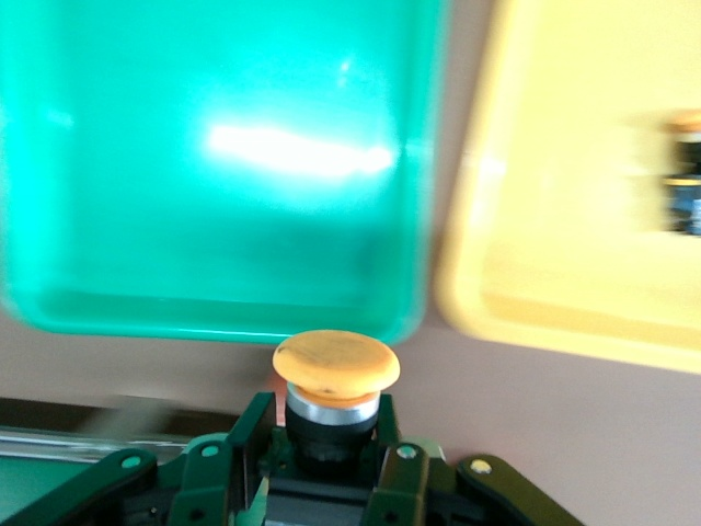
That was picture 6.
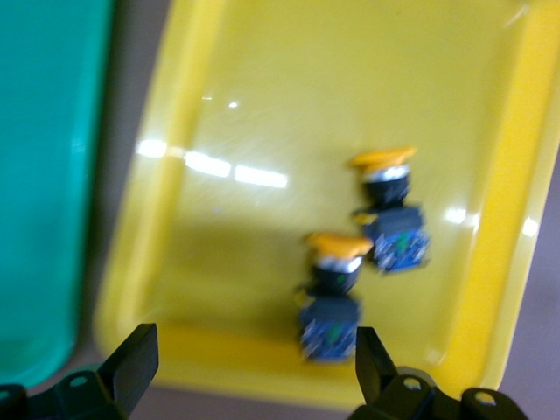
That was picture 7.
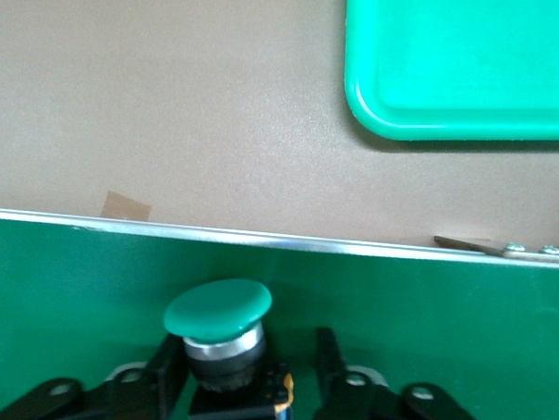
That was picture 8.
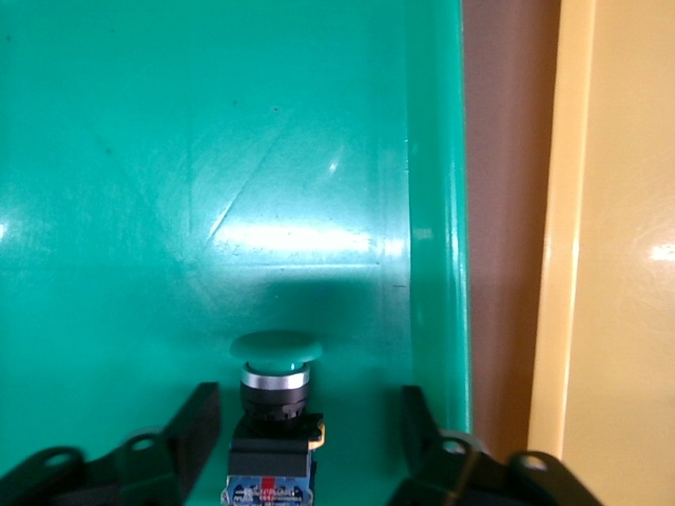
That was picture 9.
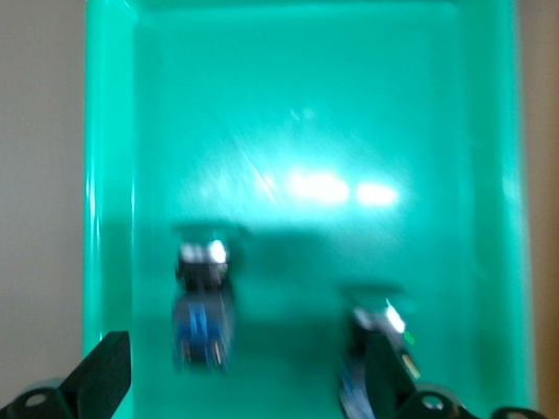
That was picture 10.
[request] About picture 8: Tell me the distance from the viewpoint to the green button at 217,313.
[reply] Close to 12.2 cm.
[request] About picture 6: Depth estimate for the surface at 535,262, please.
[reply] Maybe 29.2 cm.
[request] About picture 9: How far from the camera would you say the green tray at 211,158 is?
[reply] 19.6 cm, roughly.
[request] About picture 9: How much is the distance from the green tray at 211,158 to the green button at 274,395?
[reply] That's roughly 11.4 cm.
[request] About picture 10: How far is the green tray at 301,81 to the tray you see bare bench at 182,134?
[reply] Best guess: 8.5 cm.
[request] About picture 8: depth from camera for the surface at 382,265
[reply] Looks like 14.2 cm.
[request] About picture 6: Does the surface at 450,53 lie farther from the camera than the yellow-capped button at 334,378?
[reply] Yes.
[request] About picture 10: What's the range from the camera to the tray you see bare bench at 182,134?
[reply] 26.2 cm from the camera.
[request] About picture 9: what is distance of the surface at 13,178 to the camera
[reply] The surface at 13,178 sits about 19.4 cm away.
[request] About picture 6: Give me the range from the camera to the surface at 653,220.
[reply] It's roughly 29.1 cm from the lens.
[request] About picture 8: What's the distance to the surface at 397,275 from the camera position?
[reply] Somewhere near 14.2 cm.
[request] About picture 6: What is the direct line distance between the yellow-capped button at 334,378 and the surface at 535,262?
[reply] roughly 21.7 cm
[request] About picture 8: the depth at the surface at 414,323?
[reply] It's roughly 14.3 cm from the lens.
